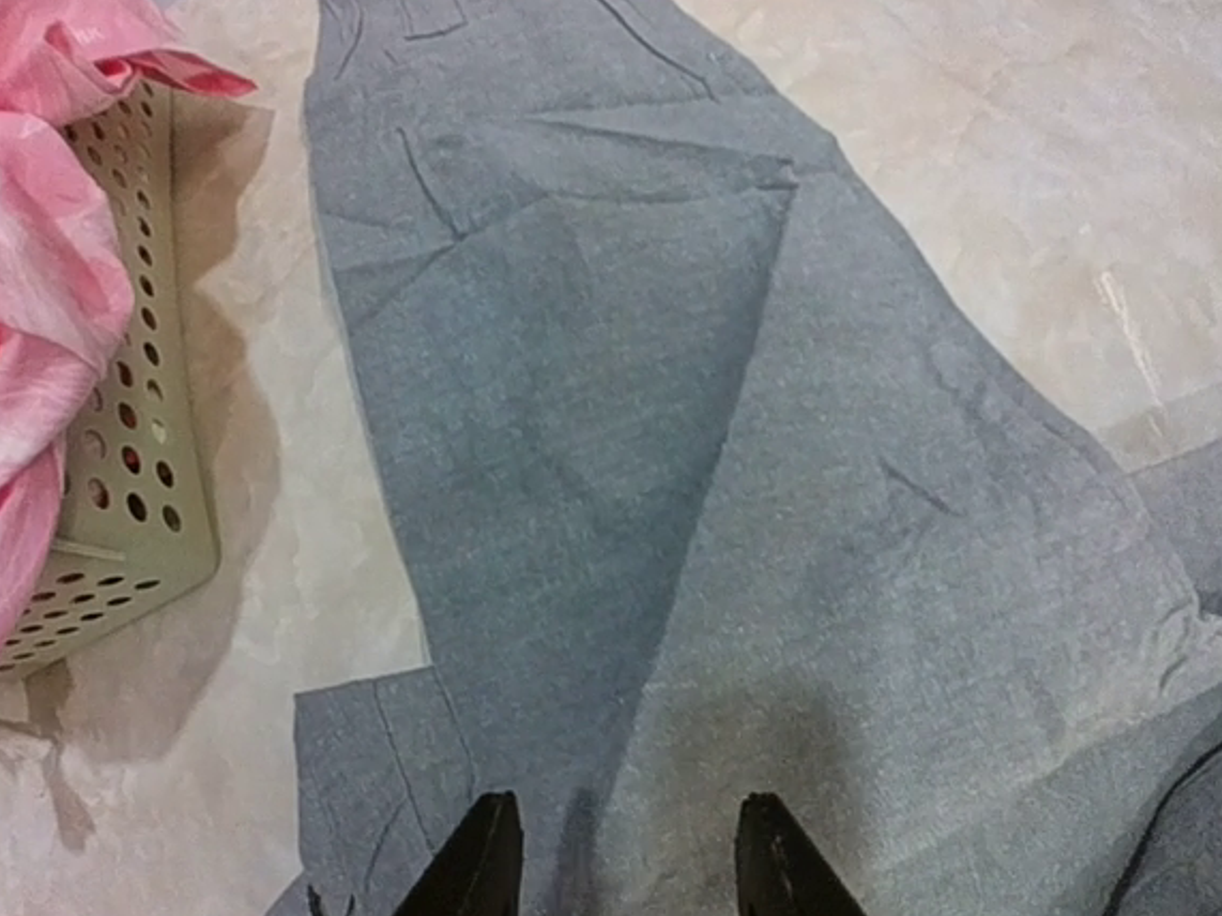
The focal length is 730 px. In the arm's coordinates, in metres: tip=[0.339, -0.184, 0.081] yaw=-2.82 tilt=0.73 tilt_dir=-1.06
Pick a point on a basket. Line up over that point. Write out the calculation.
Basket: pixel (133, 548)
Spot straight below the gripper: (680, 760)
Gap right in the picture ≈ -0.141 m
Gap up in the picture ≈ 0.046 m
Picture right, in the arm's axes = (cos(yaw), sin(yaw)) = (cos(-2.82), sin(-2.82)) = (-0.949, -0.316)
Picture up, in the arm's axes = (-sin(yaw), cos(yaw)) = (0.316, -0.949)
Move = gap right * picture right + gap up * picture up = -0.141 * (-0.949, -0.316) + 0.046 * (0.316, -0.949) = (0.148, 0.001) m
Goal = tip + move = (0.339, -0.184) + (0.148, 0.001) = (0.487, -0.183) m
Distance to move = sqrt(0.148^2 + 0.001^2) = 0.148 m
Already lined up (within 0.02 m)? 0.148 >= 0.02, so no
